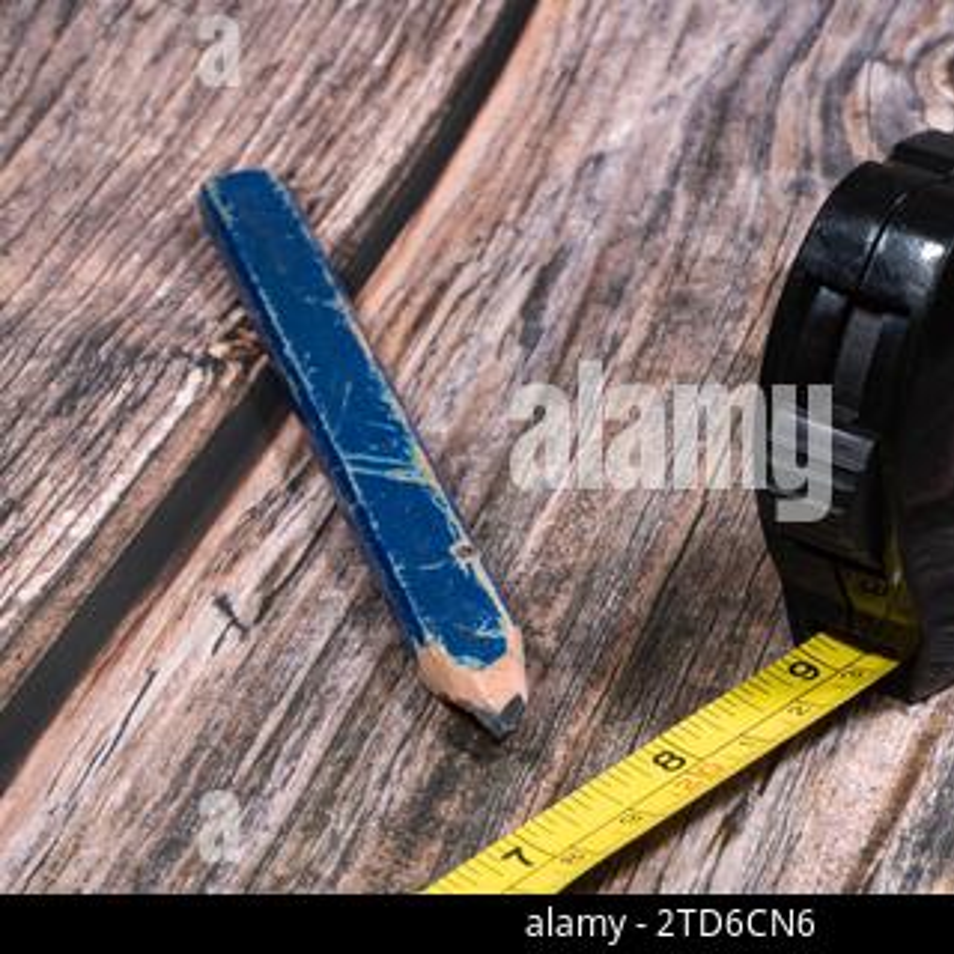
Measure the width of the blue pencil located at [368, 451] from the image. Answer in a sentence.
The blue pencil located at [368, 451] has a width of 1.4 cm.
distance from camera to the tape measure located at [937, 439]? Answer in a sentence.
The depth of the tape measure located at [937, 439] is 52.0 cm.
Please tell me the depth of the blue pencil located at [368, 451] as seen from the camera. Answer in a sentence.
Seen from the camera, the blue pencil located at [368, 451] lies at a depth of 57.1 cm.
